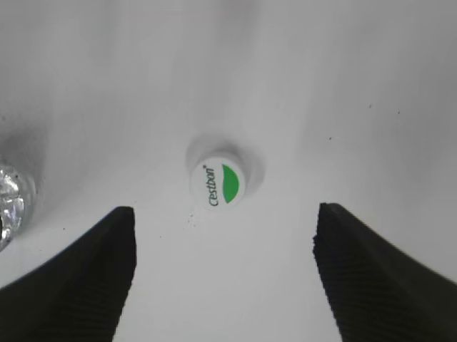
<question>How far does the TCP still need to travel forward to reach the level of the cap at (218, 183) (cm)?</question>
<answer>7.0 cm</answer>
<question>aligned with the cap at (218, 183) within 0.94 cm? True or false?</question>
<answer>false</answer>
